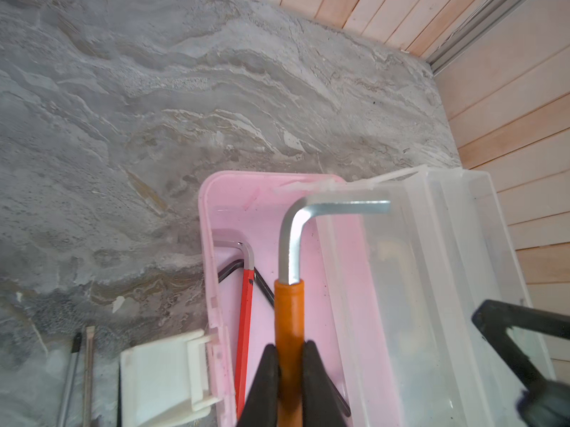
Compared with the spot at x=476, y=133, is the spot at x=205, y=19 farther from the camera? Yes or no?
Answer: no
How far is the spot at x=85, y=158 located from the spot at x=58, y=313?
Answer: 12.4 cm
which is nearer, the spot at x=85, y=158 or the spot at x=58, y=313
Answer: the spot at x=58, y=313
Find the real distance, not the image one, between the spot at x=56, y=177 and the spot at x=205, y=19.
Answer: 25.0 cm
